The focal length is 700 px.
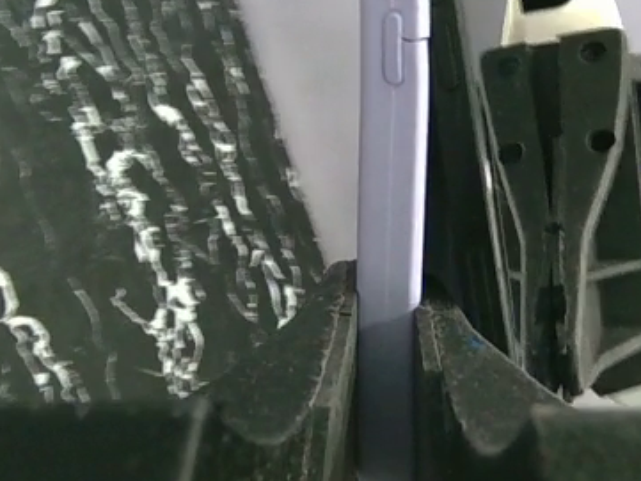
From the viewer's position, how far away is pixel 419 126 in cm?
11.5

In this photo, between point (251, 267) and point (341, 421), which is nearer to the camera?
point (341, 421)

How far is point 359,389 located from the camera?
118mm

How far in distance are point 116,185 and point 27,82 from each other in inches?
3.74

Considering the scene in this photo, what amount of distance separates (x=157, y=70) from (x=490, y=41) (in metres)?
0.420

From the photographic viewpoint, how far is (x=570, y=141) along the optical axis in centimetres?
20.0

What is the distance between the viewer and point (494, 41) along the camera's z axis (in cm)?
23.5

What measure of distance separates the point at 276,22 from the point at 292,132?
0.392 ft

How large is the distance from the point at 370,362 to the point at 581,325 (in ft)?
0.221

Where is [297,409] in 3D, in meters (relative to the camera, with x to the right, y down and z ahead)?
(-0.002, 0.018, 0.076)

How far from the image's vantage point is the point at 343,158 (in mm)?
766

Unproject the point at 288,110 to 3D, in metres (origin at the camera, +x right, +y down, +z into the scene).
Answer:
(-0.034, -0.143, 0.768)

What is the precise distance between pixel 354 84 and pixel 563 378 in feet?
1.998

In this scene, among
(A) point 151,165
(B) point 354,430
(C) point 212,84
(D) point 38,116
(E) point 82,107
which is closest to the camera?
(B) point 354,430

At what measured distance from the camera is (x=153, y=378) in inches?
20.92

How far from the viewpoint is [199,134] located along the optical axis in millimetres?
633

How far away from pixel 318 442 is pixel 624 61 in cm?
18.3

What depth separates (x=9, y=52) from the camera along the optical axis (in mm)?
468

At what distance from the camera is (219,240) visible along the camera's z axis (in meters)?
0.632

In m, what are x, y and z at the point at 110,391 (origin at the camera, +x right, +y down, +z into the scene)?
(-0.140, 0.101, 0.493)

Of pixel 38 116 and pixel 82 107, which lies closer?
pixel 38 116

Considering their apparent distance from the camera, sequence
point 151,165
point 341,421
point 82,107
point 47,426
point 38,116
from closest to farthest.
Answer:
1. point 47,426
2. point 341,421
3. point 38,116
4. point 82,107
5. point 151,165

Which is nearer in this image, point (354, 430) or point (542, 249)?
point (354, 430)
